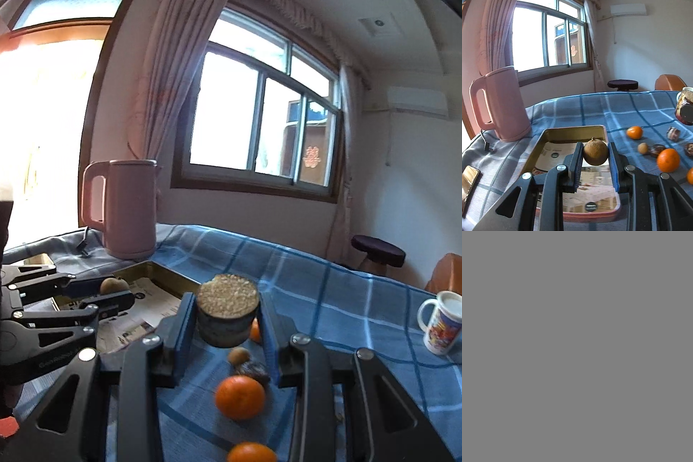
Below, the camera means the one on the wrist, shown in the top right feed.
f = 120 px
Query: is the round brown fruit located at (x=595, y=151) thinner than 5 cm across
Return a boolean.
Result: True
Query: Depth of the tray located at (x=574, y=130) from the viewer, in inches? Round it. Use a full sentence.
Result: Relative to the camera, the tray located at (x=574, y=130) sits at a depth of 11 in.
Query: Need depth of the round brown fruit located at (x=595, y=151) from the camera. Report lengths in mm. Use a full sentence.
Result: The range from the camera to the round brown fruit located at (x=595, y=151) is 101 mm.
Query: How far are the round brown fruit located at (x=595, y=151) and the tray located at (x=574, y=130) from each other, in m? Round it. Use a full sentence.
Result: As the crow flies, the round brown fruit located at (x=595, y=151) to the tray located at (x=574, y=130) is 0.18 m.
